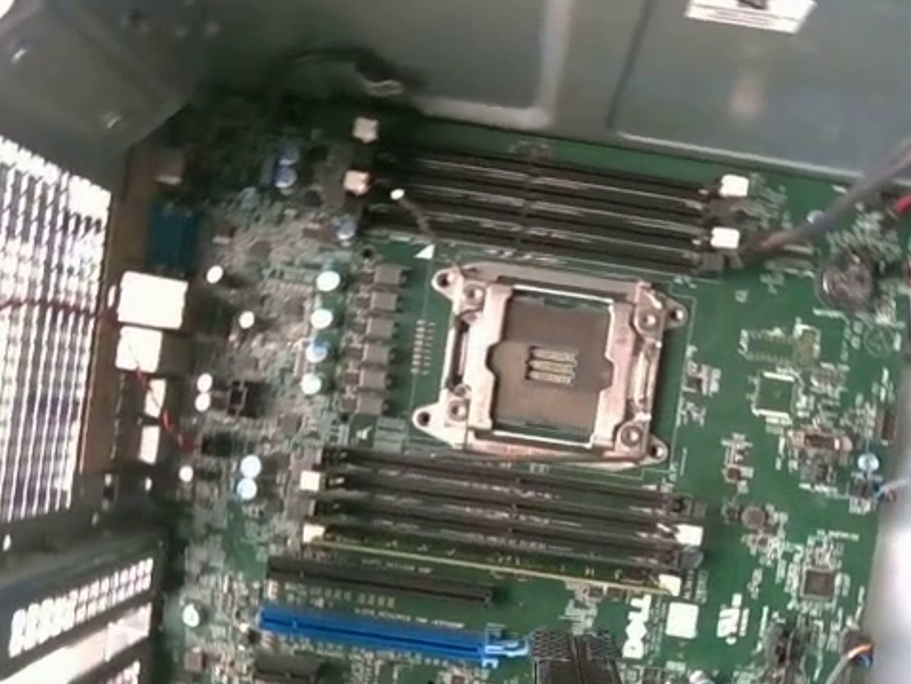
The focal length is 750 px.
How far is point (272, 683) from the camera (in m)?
0.31
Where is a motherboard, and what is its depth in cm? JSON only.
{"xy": [505, 398], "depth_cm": 30.5}
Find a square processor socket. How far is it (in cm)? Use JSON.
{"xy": [552, 354], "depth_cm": 30.6}
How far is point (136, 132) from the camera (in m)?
0.25
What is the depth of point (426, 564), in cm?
30.9
